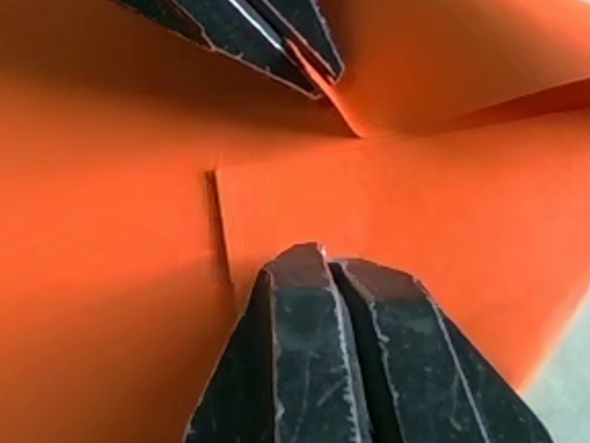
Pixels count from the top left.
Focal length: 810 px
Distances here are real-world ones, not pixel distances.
[INFO] dist pixel x=429, y=238 to pixel x=541, y=431: 4 cm
[INFO] pixel x=502, y=202 depth beyond pixel x=541, y=431: 4 cm
[INFO] depth at pixel x=500, y=175: 11 cm
